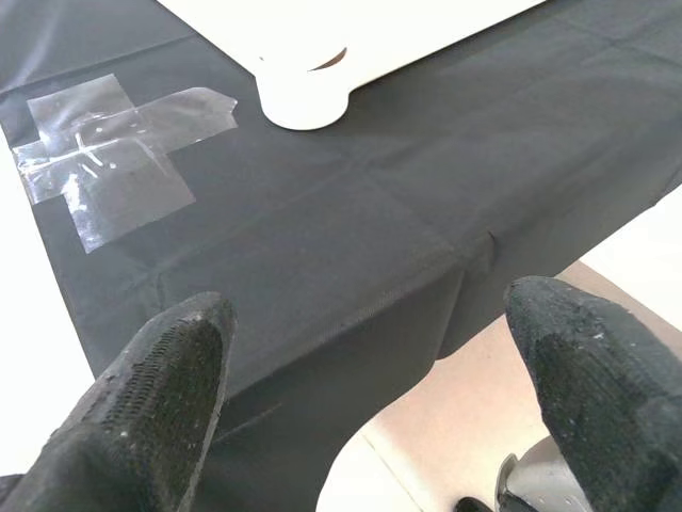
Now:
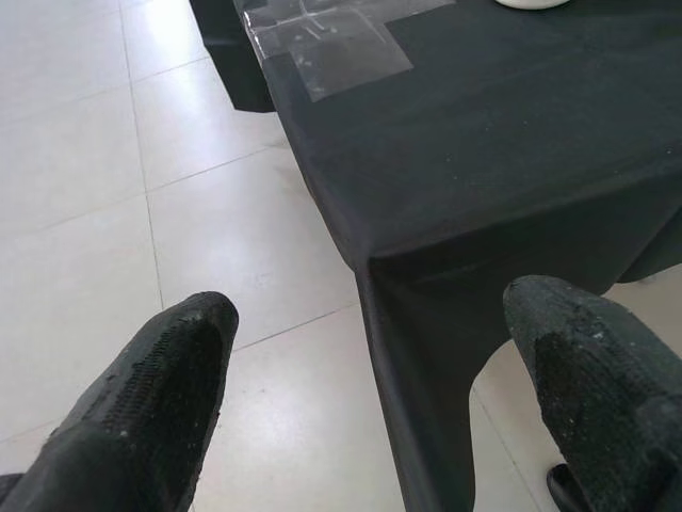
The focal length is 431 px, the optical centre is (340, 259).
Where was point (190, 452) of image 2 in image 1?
on the gripper
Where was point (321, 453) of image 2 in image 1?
out of view
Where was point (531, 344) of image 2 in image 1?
on the gripper
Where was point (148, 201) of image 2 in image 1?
out of view
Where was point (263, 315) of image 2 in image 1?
hidden
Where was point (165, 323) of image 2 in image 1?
on the gripper
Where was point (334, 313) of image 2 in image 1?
hidden
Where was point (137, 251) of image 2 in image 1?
out of view
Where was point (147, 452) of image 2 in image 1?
on the gripper
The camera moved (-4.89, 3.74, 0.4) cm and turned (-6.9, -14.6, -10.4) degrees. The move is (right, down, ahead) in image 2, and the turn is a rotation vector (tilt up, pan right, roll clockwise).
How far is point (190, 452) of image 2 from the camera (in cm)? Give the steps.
In image 1: it moves with the camera, so can't triangulate
Depth ≈ 7.4 cm
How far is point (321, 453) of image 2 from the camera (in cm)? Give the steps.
In image 1: out of view, so can't triangulate
Depth ≈ 75.7 cm
